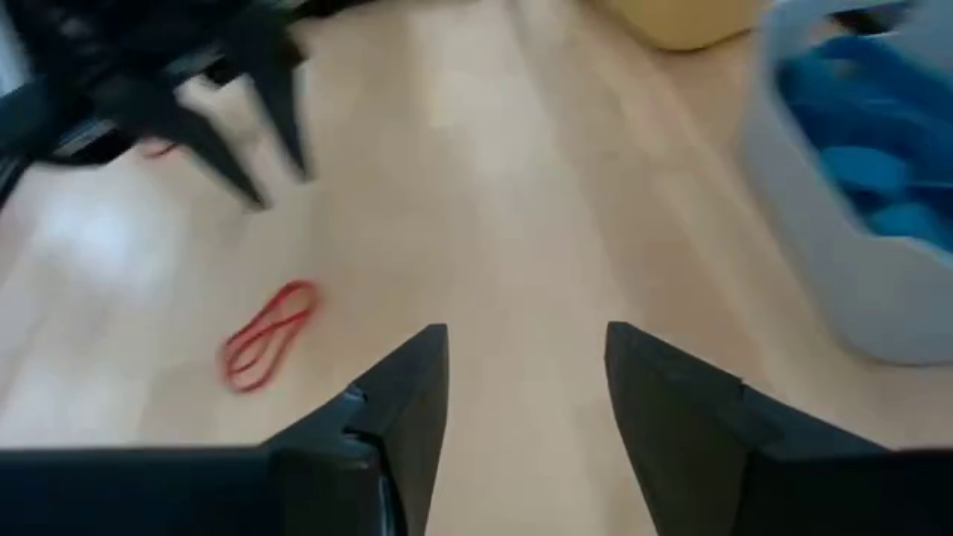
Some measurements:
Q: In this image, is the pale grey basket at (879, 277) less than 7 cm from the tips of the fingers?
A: No.
